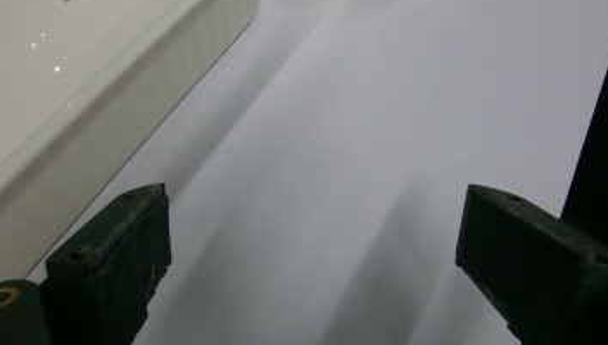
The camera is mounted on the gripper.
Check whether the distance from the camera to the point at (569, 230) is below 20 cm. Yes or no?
Yes

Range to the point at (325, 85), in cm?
14.7 cm.

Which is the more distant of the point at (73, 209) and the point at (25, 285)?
The point at (73, 209) is deeper.

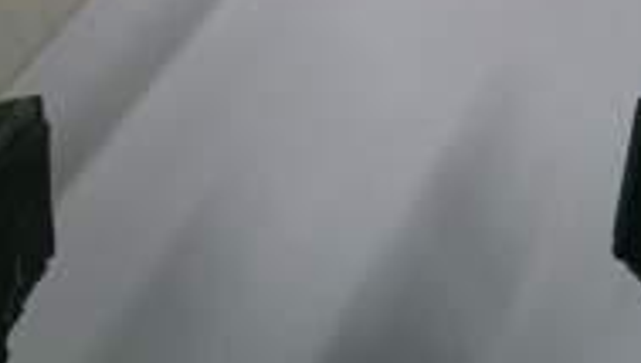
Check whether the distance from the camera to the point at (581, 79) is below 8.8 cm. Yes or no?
No

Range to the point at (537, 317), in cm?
13.7 cm.

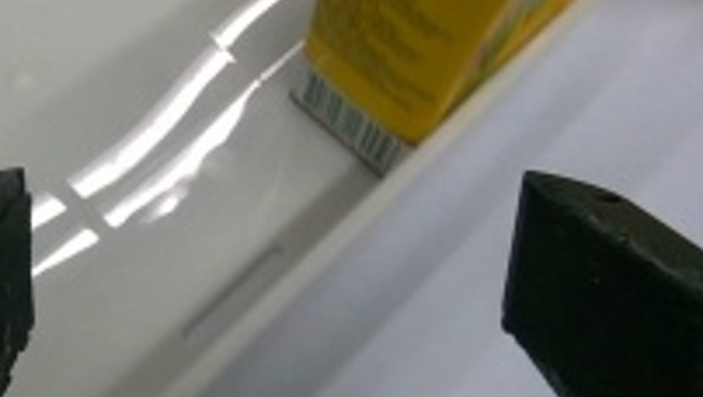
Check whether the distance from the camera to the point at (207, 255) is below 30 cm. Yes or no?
Yes

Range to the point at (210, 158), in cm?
21.2 cm.

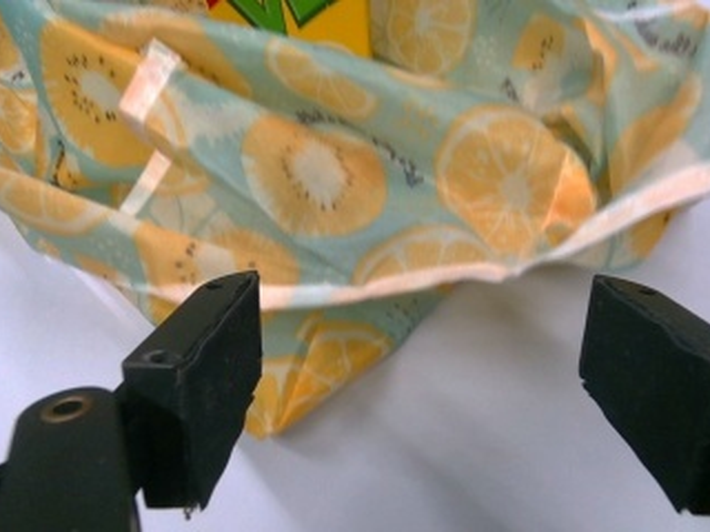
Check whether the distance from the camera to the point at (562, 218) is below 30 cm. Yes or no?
Yes

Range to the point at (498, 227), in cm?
14.0 cm.

